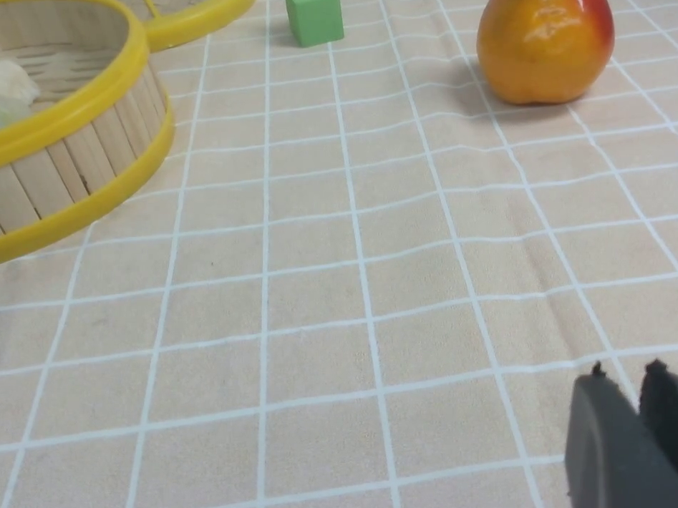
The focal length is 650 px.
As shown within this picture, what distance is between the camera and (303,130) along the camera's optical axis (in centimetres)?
41.7

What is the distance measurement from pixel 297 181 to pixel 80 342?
14.5 cm

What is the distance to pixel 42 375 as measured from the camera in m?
0.290

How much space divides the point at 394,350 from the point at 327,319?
1.43 inches

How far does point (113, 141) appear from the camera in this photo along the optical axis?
14.40 inches

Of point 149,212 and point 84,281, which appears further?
point 149,212

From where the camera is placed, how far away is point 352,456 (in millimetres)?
239

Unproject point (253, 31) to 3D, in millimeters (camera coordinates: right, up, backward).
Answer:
(-70, 183, -542)

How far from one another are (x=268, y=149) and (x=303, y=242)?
0.096 m

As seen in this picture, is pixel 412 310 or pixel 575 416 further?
pixel 412 310

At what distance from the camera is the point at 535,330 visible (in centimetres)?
27.1

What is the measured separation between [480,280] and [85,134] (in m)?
0.217

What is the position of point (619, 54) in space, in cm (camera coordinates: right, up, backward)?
(19.1, 13.7, -44.0)

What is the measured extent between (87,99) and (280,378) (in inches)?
7.24

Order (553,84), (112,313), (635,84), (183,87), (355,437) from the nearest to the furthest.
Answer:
(355,437), (112,313), (553,84), (635,84), (183,87)

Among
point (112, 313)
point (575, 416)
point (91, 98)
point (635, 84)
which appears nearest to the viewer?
point (575, 416)

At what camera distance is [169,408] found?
0.268m

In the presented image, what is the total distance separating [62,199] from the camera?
0.355 m

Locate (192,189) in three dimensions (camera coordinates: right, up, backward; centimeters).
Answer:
(-8.5, 3.7, -38.3)

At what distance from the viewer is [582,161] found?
355 millimetres

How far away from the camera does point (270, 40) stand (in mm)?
526

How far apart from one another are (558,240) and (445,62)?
0.200m

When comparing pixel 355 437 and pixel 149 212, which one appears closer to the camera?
pixel 355 437
